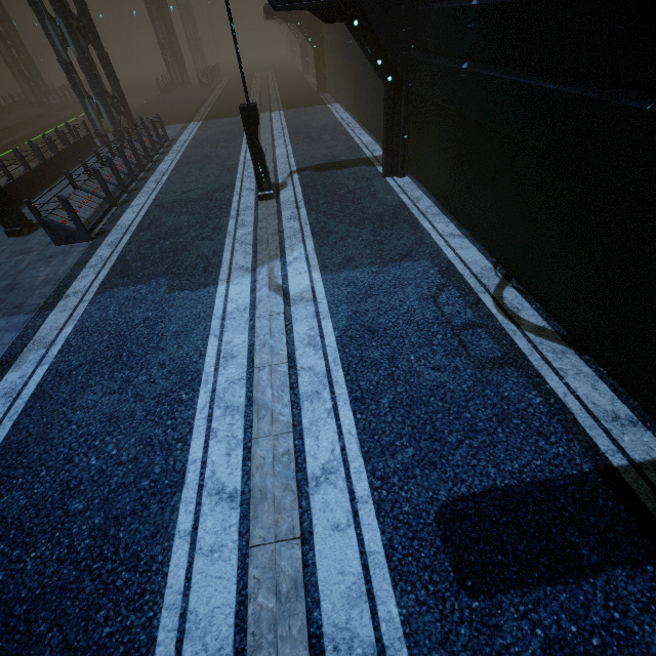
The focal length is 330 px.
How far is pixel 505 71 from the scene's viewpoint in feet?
18.0

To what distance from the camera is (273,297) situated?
21.7ft

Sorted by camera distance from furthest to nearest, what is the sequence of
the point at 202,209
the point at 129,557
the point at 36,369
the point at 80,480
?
1. the point at 202,209
2. the point at 36,369
3. the point at 80,480
4. the point at 129,557

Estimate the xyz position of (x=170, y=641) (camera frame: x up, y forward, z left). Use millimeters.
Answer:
(-2877, 3014, 1446)

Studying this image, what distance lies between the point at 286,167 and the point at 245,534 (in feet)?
40.1

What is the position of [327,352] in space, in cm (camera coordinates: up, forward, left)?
(-40, 544, 1)

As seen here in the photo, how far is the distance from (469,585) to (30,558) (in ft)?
15.3

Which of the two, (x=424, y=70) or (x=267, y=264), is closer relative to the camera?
(x=267, y=264)

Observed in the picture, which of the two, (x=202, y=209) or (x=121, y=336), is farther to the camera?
(x=202, y=209)

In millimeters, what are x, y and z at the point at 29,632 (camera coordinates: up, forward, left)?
(-2923, 3145, 2864)

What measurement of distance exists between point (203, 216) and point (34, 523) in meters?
8.22

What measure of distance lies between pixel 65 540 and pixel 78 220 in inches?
328

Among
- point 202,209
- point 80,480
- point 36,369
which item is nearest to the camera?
point 80,480

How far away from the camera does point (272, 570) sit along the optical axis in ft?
10.9

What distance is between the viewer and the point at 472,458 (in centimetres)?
397

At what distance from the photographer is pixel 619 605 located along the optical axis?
293 centimetres

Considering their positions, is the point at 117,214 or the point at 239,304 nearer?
the point at 239,304

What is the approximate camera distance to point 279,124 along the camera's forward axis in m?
17.8

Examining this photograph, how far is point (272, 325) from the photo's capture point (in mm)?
6008

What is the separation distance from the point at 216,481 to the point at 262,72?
46.5m

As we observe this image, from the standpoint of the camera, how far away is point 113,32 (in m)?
55.7

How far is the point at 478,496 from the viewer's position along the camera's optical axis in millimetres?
3664

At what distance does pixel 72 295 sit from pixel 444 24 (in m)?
10.0
